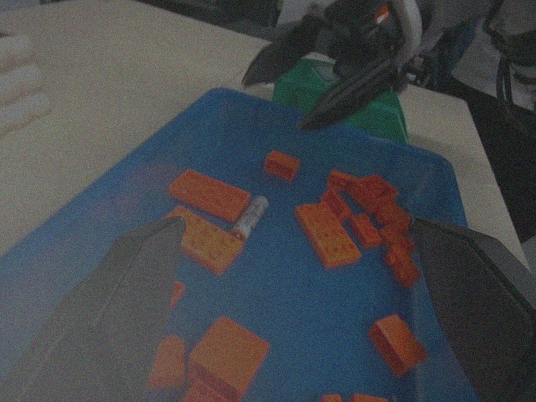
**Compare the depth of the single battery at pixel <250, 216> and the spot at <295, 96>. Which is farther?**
the spot at <295, 96>

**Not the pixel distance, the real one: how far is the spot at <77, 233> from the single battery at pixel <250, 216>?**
4.8 inches

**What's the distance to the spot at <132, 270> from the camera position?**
2.6 inches

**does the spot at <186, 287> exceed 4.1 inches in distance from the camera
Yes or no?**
yes

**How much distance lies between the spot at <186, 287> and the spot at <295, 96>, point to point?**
8.6 inches

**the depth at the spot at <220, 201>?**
10.4 inches

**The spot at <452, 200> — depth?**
10.0 inches

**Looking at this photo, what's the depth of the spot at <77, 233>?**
6.9 inches

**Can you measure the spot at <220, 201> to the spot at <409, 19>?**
7.4 inches

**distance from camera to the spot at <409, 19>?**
8.7 inches

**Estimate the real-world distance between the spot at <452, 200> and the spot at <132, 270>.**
10.0 inches

